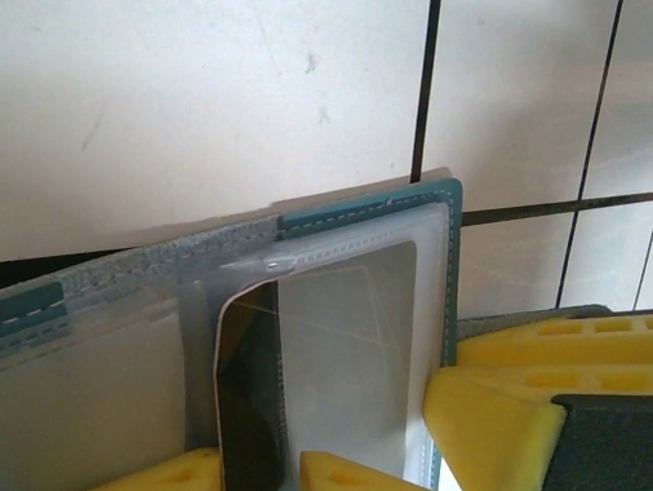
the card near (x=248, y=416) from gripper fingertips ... 11mm
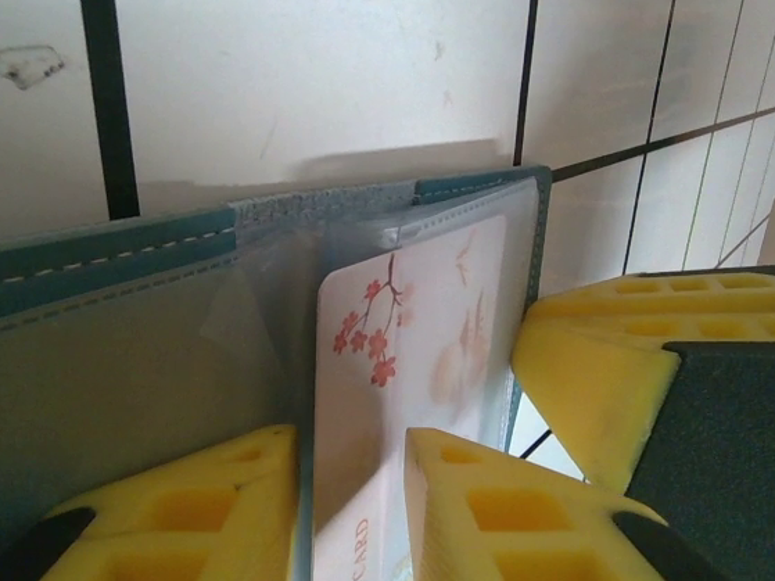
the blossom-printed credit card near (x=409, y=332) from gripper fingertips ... 23mm
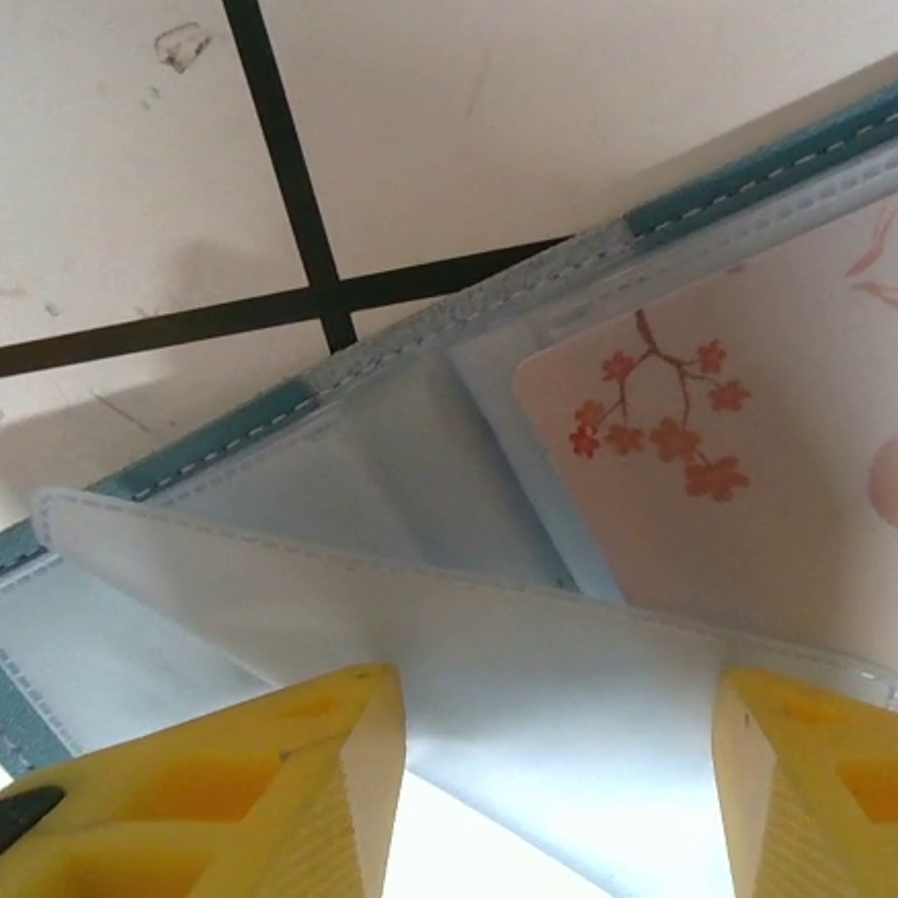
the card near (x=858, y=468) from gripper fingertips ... 43mm
